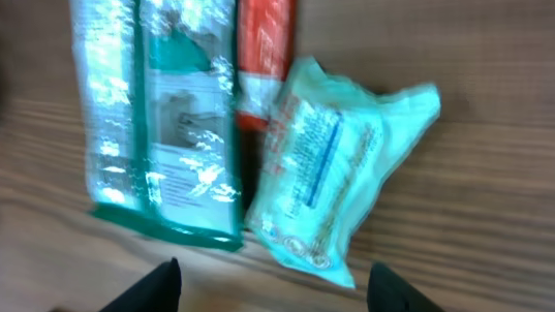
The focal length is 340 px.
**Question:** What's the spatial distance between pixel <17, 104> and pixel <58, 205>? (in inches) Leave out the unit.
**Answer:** 4.0

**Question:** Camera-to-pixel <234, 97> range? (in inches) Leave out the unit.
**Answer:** 7.7

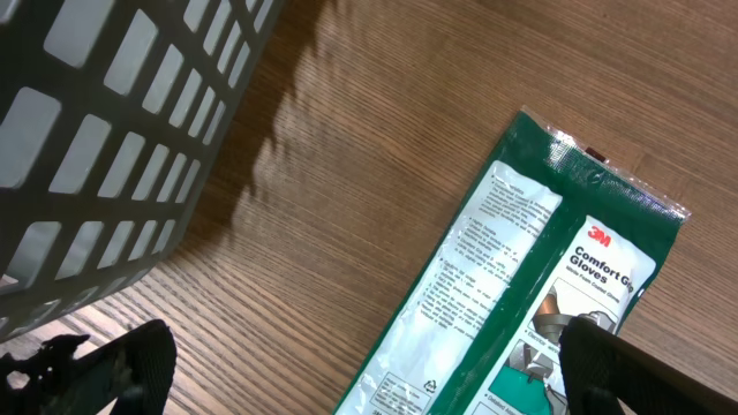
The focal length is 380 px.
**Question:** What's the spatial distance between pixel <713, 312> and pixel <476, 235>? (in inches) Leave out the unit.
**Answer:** 7.0

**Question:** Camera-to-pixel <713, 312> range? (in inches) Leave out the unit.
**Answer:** 10.2

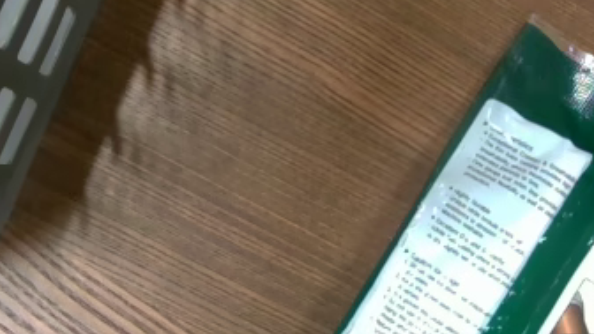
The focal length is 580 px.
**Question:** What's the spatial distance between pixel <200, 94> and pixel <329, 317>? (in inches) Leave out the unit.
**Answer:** 4.6

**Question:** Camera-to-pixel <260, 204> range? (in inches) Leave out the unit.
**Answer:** 10.2

